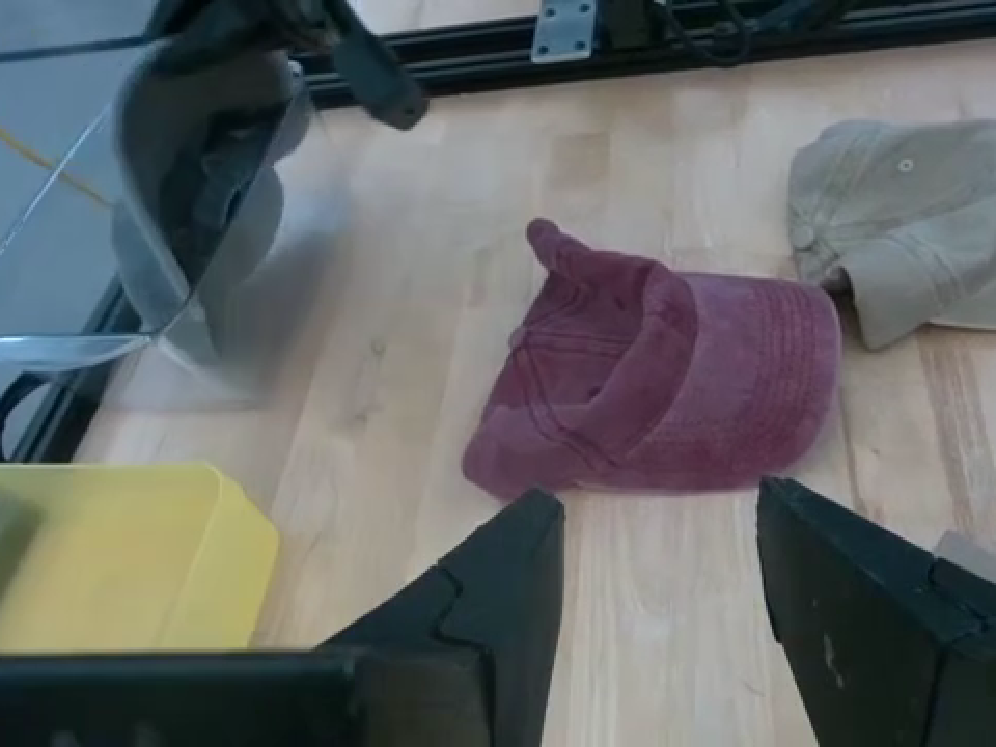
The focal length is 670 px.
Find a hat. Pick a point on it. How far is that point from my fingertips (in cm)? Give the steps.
Where the fingertips would meet: at (655, 498), depth ≈ 11.0 cm
Hat: at (662, 393), depth ≈ 34.0 cm
Ahead = object depth - fingertip depth = 34.0 - 11.0 = 23.0 cm
Right of the fingertips ≈ 2.5 cm
Down from the fingertips ≈ -1.3 cm
Straight-line distance = sqrt(ahead^2 + right^2 + down^2) = sqrt(23.0^2 + 2.5^2 + (-1.3)^2) = 23.2 cm
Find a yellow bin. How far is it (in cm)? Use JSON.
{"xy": [111, 559], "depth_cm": 39.4}
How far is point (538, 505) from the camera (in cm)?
9.4
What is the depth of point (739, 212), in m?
0.457
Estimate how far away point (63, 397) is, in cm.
45.2
